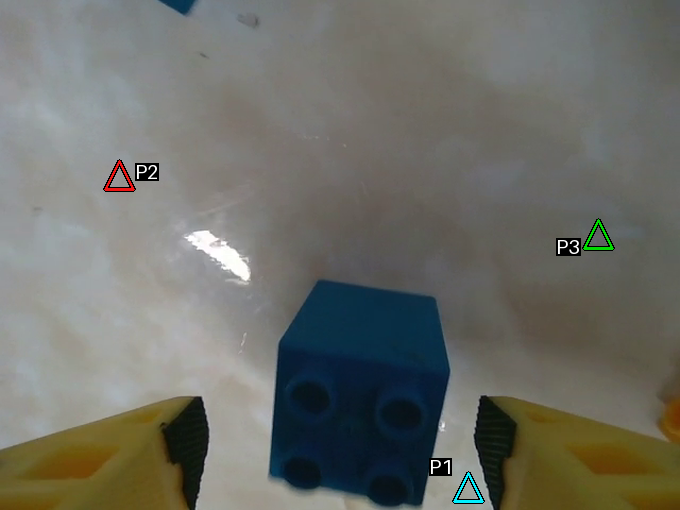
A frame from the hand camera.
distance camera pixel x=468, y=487 12.2 cm
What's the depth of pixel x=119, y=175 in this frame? 11.3 cm
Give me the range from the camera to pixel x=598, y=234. 9.9 cm
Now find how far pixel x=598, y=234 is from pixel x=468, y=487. 8.1 cm
